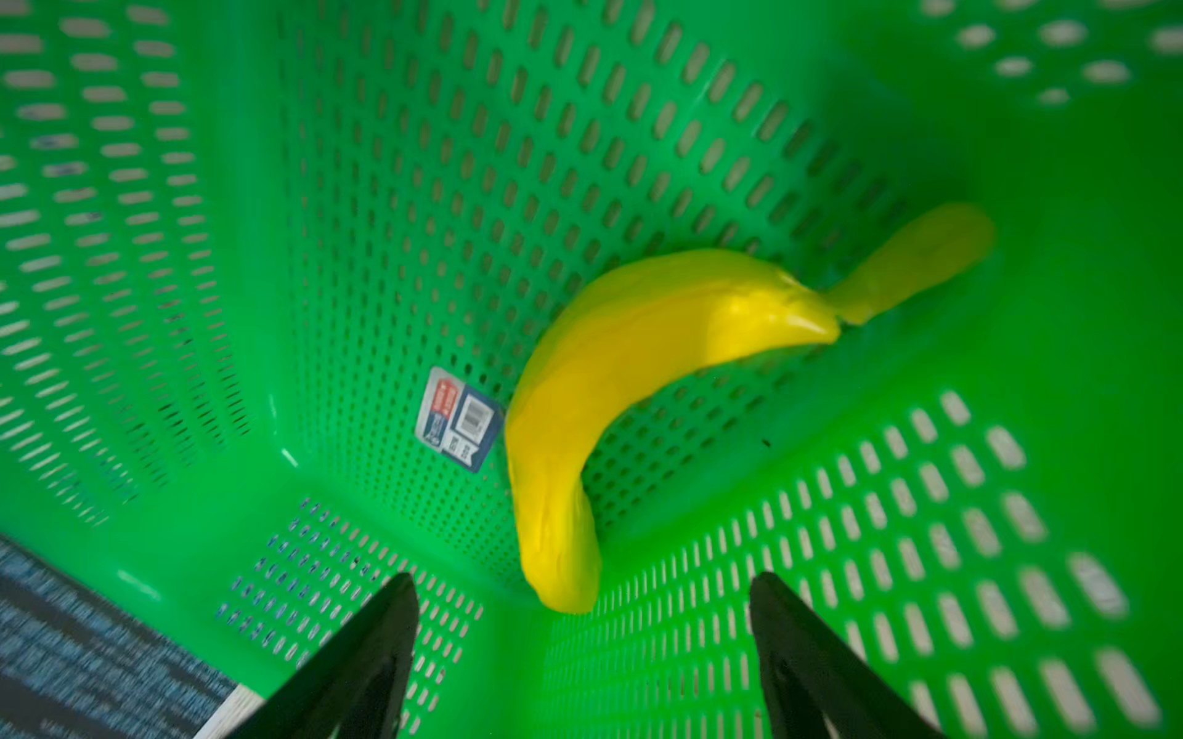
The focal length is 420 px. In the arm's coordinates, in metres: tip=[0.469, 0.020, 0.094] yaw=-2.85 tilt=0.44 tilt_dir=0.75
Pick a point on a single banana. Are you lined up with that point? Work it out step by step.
Single banana: at (639, 358)
Spot straight below the gripper: (665, 397)
Error right in the image: about -0.005 m
Error up in the image: about 0.030 m
Image right, in the arm's axes = (cos(yaw), sin(yaw)) = (cos(-2.85), sin(-2.85)) = (-0.958, -0.287)
Image up, in the arm's axes = (-sin(yaw), cos(yaw)) = (0.287, -0.958)
Move = error right * image right + error up * image up = -0.005 * (-0.958, -0.287) + 0.030 * (0.287, -0.958) = (0.013, -0.027) m
Target = tip + move = (0.469, 0.020) + (0.013, -0.027) = (0.482, -0.007) m
Distance to move = sqrt(0.013^2 + (-0.027)^2) = 0.030 m
Lined up (within 0.02 m)? 0.030 >= 0.02, so no
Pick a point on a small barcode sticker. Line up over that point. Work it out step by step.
Small barcode sticker: at (458, 419)
Spot straight below the gripper: (665, 397)
Error right in the image: about -0.092 m
Error up in the image: about -0.038 m
Image right, in the arm's axes = (cos(yaw), sin(yaw)) = (cos(-2.85), sin(-2.85)) = (-0.958, -0.287)
Image up, in the arm's axes = (-sin(yaw), cos(yaw)) = (0.287, -0.958)
Move = error right * image right + error up * image up = -0.092 * (-0.958, -0.287) + (-0.038) * (0.287, -0.958) = (0.077, 0.063) m
Target = tip + move = (0.469, 0.020) + (0.077, 0.063) = (0.546, 0.083) m
Distance to move = sqrt(0.077^2 + 0.063^2) = 0.099 m
Lined up before moving (within 0.02 m)? 0.099 >= 0.02, so no
